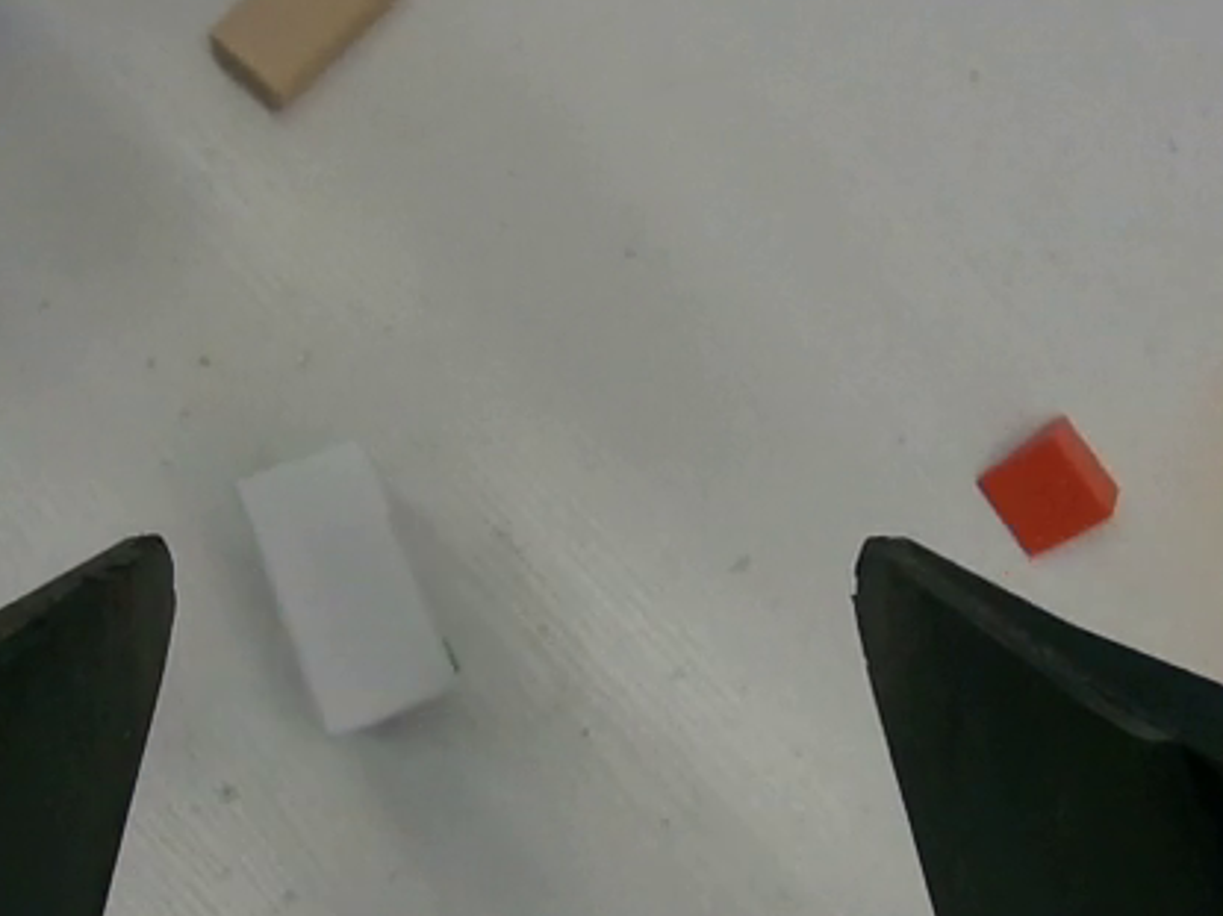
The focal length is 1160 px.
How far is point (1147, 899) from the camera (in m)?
0.081
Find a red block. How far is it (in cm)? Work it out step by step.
Pixel: (1053, 493)
Edges: (1008, 523), (1095, 458)
Span in pixels = sqrt((1095 - 1008)^2 + (523 - 458)^2) = 109 px
Actual span ≈ 3.3 cm
Depth = focal length * actual span / span in pixels = 1160 * 3.3 / 109 = 35.1 cm
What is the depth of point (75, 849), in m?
0.114
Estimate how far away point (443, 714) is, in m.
0.328
